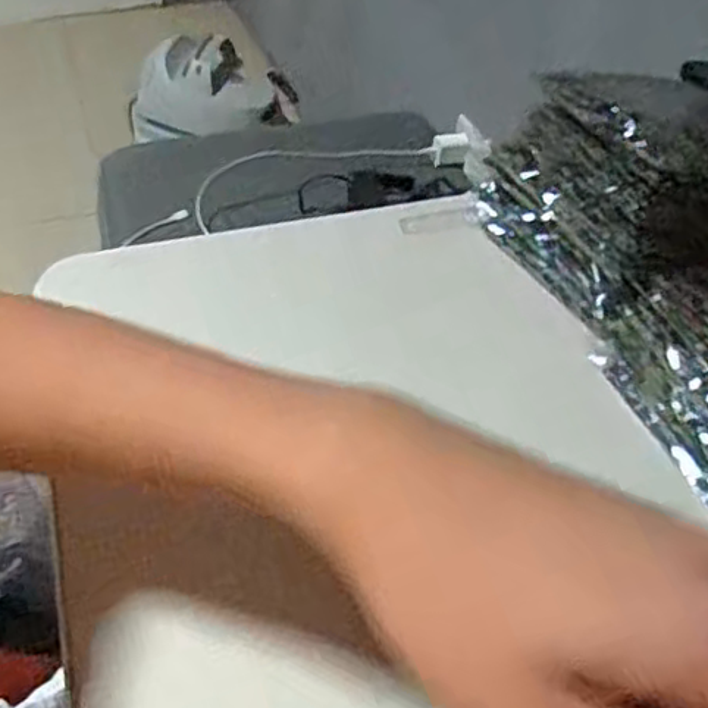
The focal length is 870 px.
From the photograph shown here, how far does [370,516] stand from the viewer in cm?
25.1

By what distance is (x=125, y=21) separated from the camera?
267.2cm

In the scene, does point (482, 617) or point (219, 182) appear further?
point (219, 182)

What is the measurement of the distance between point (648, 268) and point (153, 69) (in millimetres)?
1347

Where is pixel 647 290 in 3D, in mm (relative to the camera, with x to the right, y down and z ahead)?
(155, -36, 499)

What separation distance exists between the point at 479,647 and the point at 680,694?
44mm

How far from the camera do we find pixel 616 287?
0.517 m

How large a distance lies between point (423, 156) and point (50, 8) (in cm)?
180.4

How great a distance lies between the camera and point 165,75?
1617 mm

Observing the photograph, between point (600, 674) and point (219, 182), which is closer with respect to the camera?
point (600, 674)

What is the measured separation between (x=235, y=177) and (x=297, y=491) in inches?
38.52

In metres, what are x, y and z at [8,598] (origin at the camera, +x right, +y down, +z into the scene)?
(-0.437, 0.308, 1.060)

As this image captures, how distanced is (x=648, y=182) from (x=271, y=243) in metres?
0.247

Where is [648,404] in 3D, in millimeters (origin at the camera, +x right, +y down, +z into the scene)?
(157, 26, 510)

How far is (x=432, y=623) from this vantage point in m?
0.234

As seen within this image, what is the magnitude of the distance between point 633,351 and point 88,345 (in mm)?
315

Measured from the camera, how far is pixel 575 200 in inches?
20.75

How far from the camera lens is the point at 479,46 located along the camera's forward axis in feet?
5.775

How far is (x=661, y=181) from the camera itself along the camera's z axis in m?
0.495

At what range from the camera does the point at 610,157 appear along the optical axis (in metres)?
0.518
